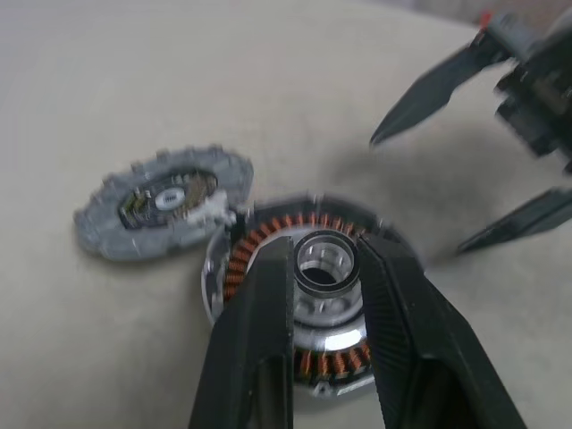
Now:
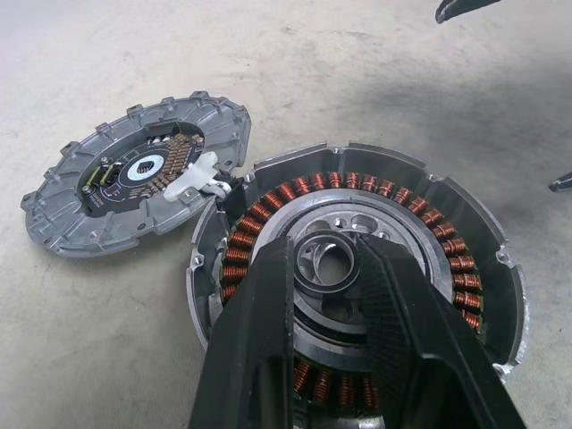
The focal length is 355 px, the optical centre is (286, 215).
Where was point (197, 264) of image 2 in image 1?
[209, 270]
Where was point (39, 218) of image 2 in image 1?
[87, 229]
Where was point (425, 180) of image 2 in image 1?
[374, 225]
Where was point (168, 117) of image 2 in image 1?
[189, 161]
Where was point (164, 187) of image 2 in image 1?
[185, 213]
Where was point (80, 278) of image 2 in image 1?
[113, 277]
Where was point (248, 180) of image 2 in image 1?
[248, 213]
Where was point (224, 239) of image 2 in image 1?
[227, 257]
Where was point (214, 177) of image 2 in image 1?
[224, 209]
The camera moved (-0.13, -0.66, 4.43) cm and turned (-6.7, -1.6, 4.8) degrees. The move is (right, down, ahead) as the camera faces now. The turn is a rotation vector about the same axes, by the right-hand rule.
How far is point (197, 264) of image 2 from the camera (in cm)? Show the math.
Same point in image 1: (209, 270)
Lens distortion: small
With the camera's turn undone = (209, 270) rotated by (6.7, 1.6, -4.8) degrees = (223, 234)
Disparity in y = 234 - 264 = -30 px
Pixels from centre = 234 - 215 = 19 px
Depth = (focal length · move down - pixels from centre · move ahead) / disparity = (355 · (-0.66) - 19 · 4.43) / (-30) = (-234.3 - 84.17) / (-30) = -318.47 / (-30) = 10.6 cm
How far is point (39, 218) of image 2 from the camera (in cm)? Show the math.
Same point in image 1: (87, 229)
Lens distortion: small
With the camera's turn undone = (87, 229) rotated by (6.7, 1.6, -4.8) degrees = (100, 204)
Disparity in x = 100 - 39 = 61 px
Pixels from centre = 100 - 286 = -186 px
Depth = (focal length · move right - pixels from centre · move ahead) / disparity = (355 · (-0.13) - (-186) · 4.43) / 61 = (-46.15 - (-823.98)) / 61 = 777.83 / 61 = 12.8 cm
